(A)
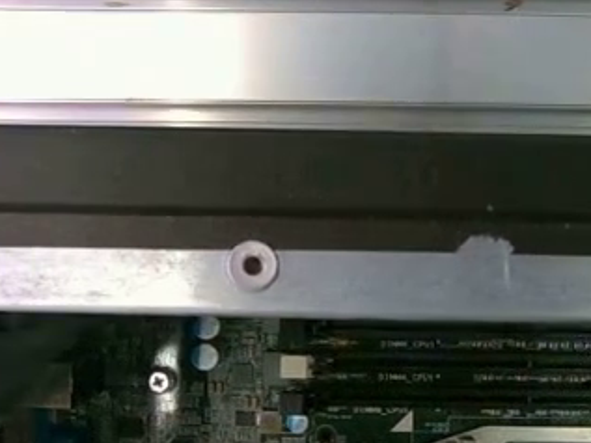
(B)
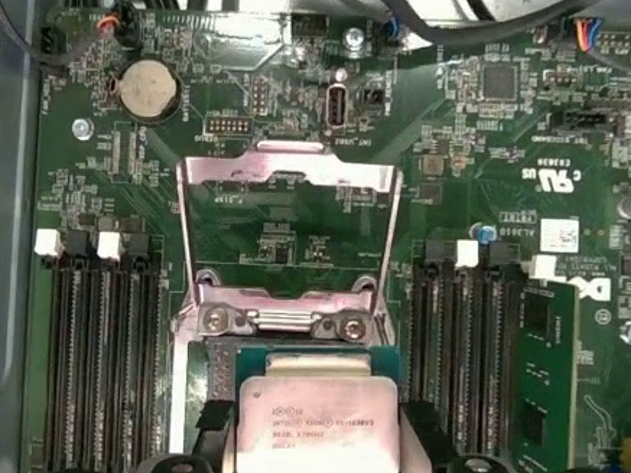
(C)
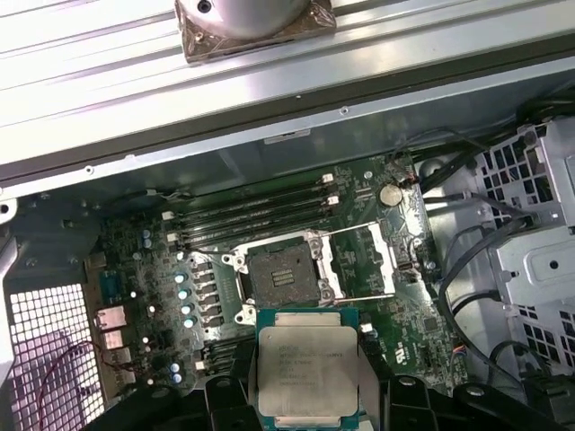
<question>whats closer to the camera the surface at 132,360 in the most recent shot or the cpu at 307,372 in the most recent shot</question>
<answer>the cpu at 307,372 in the most recent shot</answer>
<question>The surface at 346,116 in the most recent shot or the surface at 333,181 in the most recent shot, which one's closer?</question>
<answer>the surface at 346,116 in the most recent shot</answer>
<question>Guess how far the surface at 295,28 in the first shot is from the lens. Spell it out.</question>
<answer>two hundred fifty-four millimetres</answer>
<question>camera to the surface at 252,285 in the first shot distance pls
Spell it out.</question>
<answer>seventy-four millimetres</answer>
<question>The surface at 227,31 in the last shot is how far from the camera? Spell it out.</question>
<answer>three hundred fifty-four millimetres</answer>
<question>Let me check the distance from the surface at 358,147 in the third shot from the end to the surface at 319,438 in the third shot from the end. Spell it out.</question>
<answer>one hundred sixty-four millimetres</answer>
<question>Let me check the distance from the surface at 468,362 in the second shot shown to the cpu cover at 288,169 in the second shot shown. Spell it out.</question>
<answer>ninety millimetres</answer>
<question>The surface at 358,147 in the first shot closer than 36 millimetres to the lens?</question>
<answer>no</answer>
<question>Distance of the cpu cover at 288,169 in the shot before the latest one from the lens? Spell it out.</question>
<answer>one hundred ninety-eight millimetres</answer>
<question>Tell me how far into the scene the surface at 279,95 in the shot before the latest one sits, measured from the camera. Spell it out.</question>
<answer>one hundred ninety-nine millimetres</answer>
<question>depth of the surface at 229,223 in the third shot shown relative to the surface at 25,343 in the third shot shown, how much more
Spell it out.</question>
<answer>one hundred seven millimetres</answer>
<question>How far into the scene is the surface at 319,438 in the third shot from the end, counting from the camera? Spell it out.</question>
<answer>two hundred twenty millimetres</answer>
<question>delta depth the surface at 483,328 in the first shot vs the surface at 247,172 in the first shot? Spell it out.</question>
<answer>one hundred forty-two millimetres</answer>
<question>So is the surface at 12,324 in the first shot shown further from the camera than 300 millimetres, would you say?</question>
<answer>no</answer>
